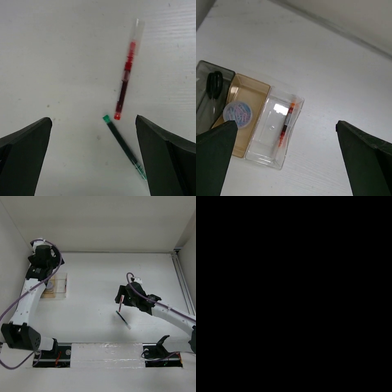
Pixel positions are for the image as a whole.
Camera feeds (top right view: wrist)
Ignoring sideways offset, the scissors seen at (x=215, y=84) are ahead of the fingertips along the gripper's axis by seven inches.
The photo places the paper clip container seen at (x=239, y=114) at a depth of fourteen inches.
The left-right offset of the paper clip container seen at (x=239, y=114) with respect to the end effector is four inches to the left.
